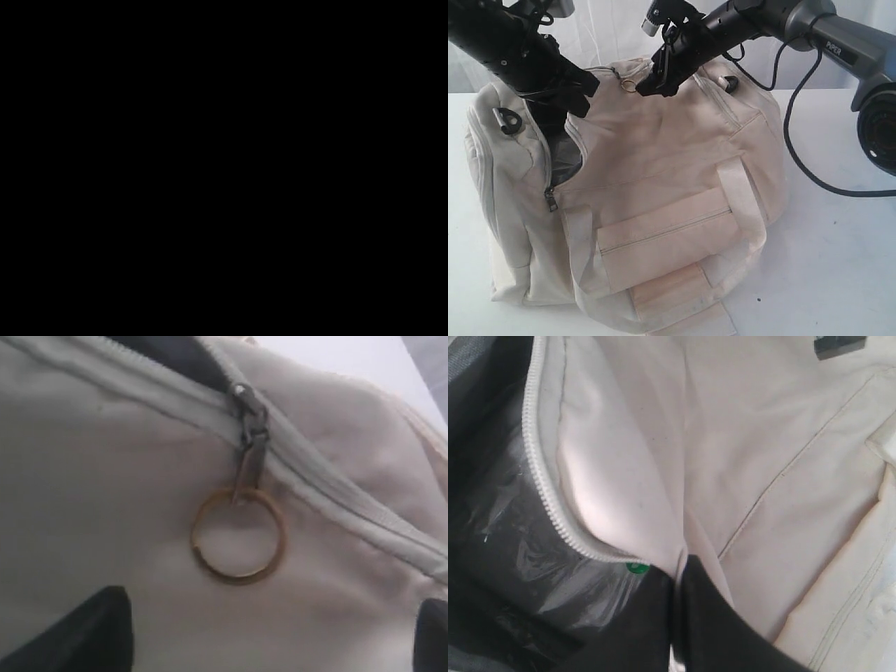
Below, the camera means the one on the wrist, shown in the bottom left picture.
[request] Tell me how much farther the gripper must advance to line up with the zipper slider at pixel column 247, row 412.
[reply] Close to 3.5 centimeters.
